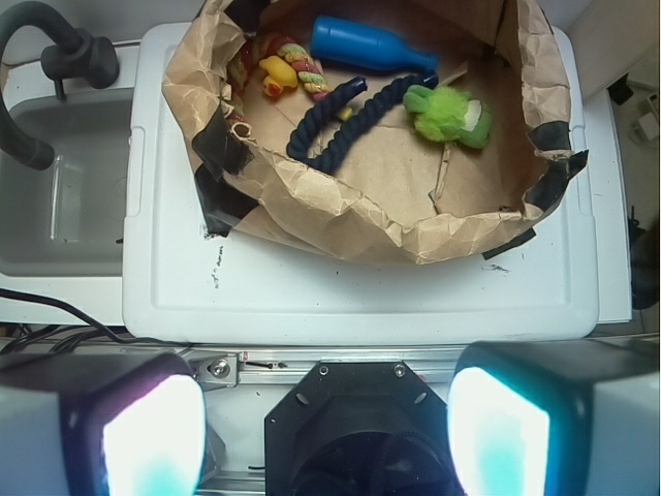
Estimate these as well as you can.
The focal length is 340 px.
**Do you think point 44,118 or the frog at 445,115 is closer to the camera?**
The frog at 445,115.

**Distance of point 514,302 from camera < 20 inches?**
Yep.

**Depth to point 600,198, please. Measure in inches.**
11.6 inches.

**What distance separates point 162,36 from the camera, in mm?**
304 millimetres.

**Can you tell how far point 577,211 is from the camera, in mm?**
293 millimetres.

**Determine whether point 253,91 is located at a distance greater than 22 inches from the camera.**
Nope.

